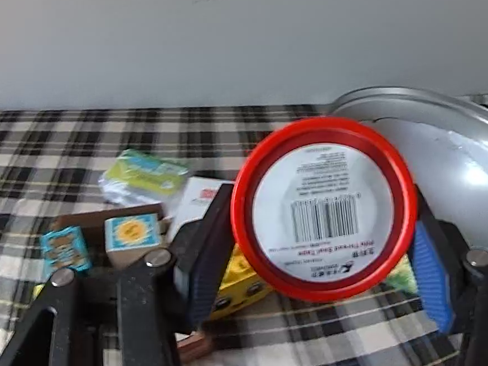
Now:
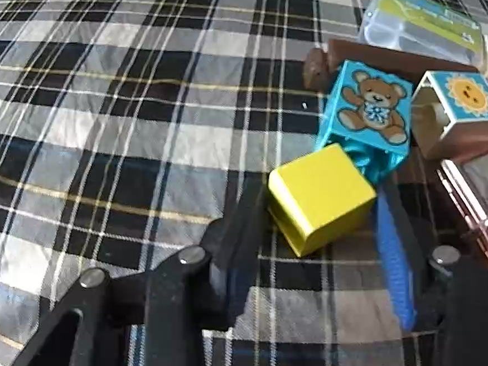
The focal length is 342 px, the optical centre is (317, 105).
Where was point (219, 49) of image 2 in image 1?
[24, 212]
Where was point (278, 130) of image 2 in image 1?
[42, 259]
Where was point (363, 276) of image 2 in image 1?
hidden
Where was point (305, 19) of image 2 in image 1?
[77, 186]
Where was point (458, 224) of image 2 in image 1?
hidden
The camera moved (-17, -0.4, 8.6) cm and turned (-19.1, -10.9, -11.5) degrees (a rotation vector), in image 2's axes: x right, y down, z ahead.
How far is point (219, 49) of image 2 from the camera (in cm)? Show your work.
Match in image 1: (24, 212)
Lens distortion: too large to triangulate
Depth by eye ~ 18.2 cm
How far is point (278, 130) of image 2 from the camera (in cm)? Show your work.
Match in image 1: (42, 259)
Lens distortion: too large to triangulate
Depth by eye ~ 15.6 cm
